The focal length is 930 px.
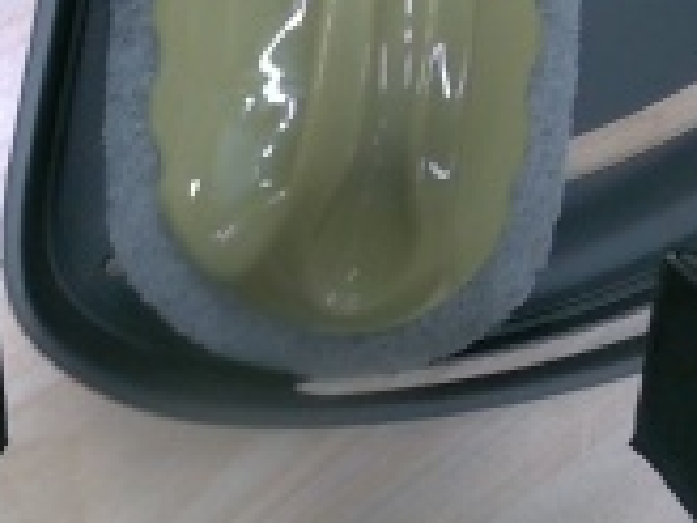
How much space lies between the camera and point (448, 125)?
130 mm

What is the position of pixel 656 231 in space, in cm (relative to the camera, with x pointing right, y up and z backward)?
(6.1, 0.6, -19.3)

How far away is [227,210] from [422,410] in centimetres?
4.8

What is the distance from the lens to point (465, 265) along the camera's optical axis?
141 millimetres

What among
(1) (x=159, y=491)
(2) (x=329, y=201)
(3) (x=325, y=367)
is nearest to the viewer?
(2) (x=329, y=201)

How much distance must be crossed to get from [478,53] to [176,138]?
0.146 ft

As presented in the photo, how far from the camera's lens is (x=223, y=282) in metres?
0.141

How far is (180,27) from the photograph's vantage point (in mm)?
133

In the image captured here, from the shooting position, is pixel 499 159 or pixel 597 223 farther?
pixel 597 223

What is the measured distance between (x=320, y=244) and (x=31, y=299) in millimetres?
45

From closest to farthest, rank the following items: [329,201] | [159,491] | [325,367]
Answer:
[329,201] < [325,367] < [159,491]

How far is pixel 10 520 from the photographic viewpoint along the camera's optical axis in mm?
177

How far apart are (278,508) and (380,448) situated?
0.078 ft

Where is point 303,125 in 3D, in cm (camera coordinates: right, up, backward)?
(-0.6, 1.9, -12.7)

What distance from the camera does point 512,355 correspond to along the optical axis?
0.180 meters

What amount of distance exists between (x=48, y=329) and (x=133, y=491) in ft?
0.187

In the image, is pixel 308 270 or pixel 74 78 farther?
pixel 74 78

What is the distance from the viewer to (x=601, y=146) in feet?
0.625

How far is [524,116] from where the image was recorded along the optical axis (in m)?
0.139

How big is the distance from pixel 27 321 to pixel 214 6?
54mm

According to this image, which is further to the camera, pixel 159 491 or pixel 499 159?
pixel 159 491

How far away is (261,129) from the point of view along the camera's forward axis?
12.9cm

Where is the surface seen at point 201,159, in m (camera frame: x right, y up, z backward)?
(-0.022, 0.015, -0.133)
